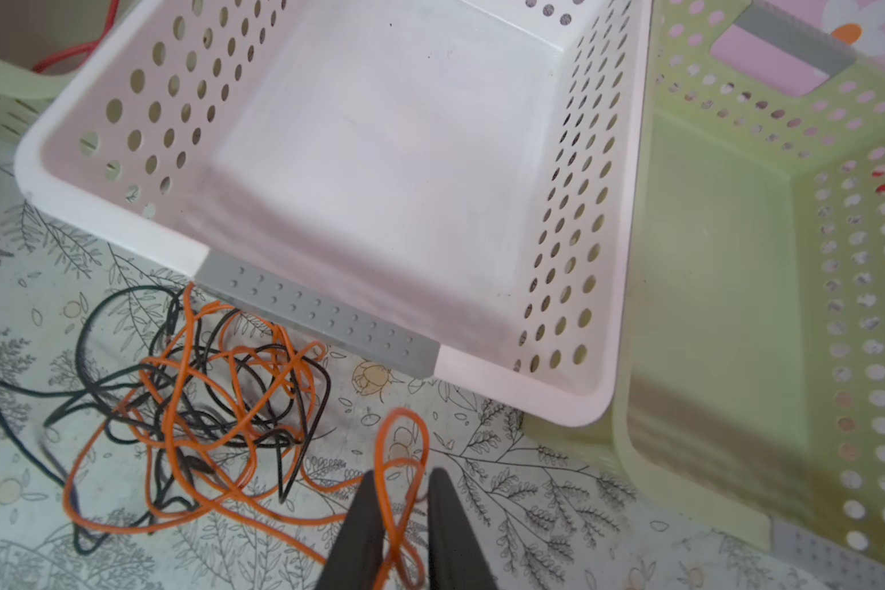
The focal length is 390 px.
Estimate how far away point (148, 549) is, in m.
0.161
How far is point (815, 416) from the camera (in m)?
0.247
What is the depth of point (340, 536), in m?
0.073
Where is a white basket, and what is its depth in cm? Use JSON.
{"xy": [352, 120], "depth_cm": 24.6}
